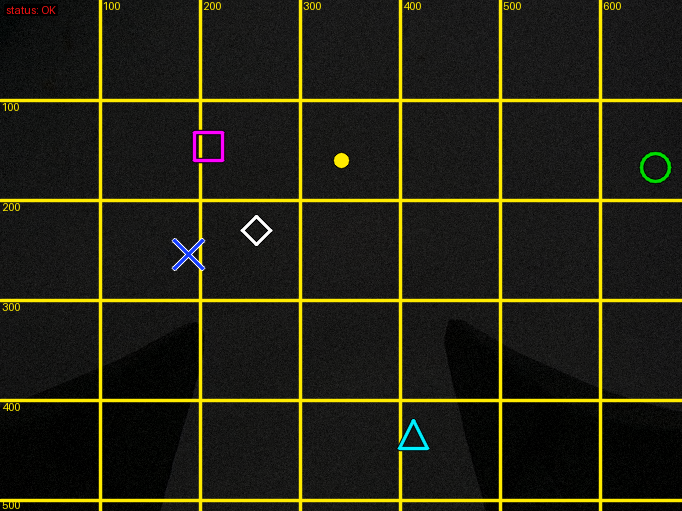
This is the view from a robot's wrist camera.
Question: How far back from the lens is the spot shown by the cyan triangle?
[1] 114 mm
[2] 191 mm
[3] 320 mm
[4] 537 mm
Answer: [3]

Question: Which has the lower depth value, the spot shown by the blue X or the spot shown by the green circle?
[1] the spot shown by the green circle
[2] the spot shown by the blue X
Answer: [2]

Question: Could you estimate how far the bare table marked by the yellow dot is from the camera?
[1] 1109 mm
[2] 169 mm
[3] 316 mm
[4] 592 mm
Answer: [3]

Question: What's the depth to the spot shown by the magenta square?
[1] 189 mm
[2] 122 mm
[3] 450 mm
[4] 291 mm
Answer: [4]

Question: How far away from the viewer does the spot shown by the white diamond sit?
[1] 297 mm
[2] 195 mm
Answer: [1]

